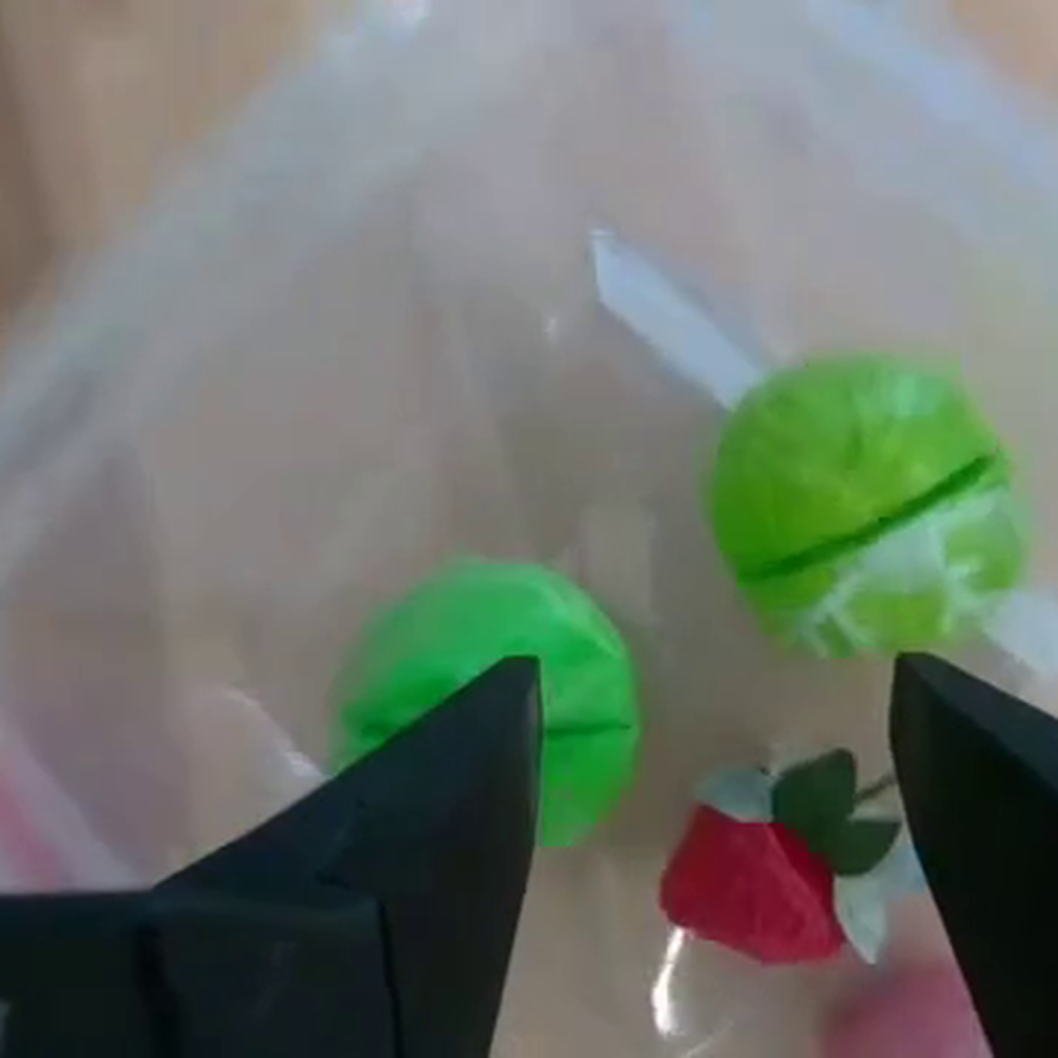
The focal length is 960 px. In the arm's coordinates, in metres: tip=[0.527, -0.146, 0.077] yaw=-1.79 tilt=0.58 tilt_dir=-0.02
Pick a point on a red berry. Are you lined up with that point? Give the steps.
Red berry: pixel (747, 886)
Going straight down, the gripper lands at: (741, 710)
Error right in the picture ≈ 0.001 m
Error up in the picture ≈ -0.028 m
Picture right, in the arm's axes = (cos(yaw), sin(yaw)) = (cos(-1.79), sin(-1.79)) = (-0.217, -0.976)
Picture up, in the arm's axes = (-sin(yaw), cos(yaw)) = (0.976, -0.217)
Move = error right * picture right + error up * picture up = 0.001 * (-0.217, -0.976) + (-0.028) * (0.976, -0.217) = (-0.028, 0.005) m
Target = tip + move = (0.527, -0.146) + (-0.028, 0.005) = (0.499, -0.141) m
Length of the move = sqrt((-0.028)^2 + 0.005^2) = 0.028 m
Lined up (within 0.02 m)? 0.028 >= 0.02, so no
